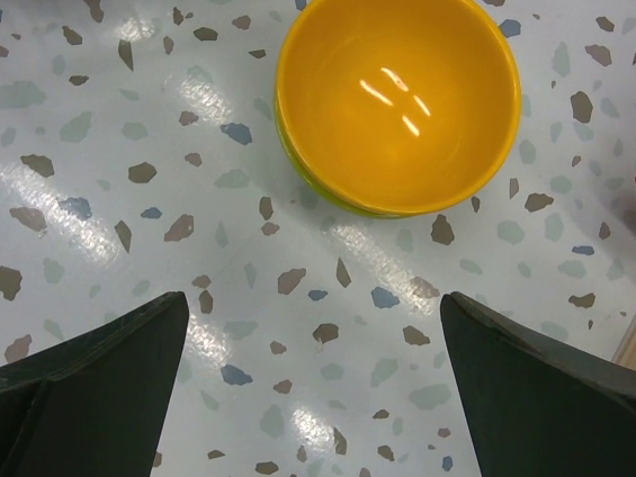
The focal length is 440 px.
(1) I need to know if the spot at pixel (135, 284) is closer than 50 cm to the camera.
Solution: yes
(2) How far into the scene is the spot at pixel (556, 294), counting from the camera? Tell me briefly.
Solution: Around 29.2 cm.
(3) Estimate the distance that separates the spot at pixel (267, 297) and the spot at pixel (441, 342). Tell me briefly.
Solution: Just about 11.5 cm.
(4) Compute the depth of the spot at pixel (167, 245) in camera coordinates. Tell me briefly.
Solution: Somewhere near 26.0 cm.
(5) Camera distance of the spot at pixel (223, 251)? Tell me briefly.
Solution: Roughly 26.4 cm from the viewpoint.
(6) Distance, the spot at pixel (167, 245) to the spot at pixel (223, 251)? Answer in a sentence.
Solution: I'd say 3.3 cm.
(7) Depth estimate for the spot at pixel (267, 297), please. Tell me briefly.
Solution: Approximately 26.8 cm.
